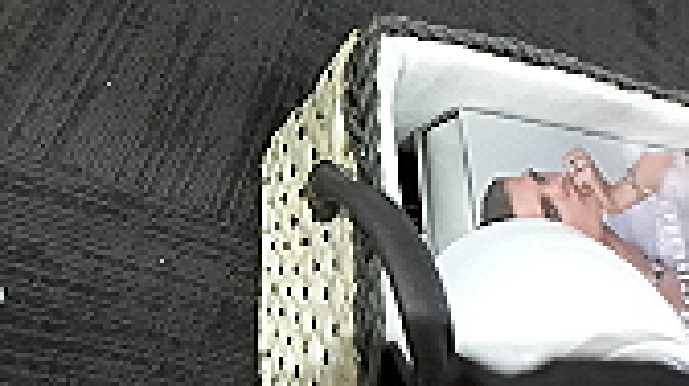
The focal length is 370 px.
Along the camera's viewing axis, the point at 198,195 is 0.28 m out.
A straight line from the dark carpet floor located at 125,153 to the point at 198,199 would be 0.06 m long.
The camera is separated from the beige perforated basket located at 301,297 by 0.21 m.
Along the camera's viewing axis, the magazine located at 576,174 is 0.25 m out.
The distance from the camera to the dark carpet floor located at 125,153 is 0.27 m.
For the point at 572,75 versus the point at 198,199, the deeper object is the point at 198,199.
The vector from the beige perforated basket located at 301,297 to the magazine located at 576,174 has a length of 0.21 m.
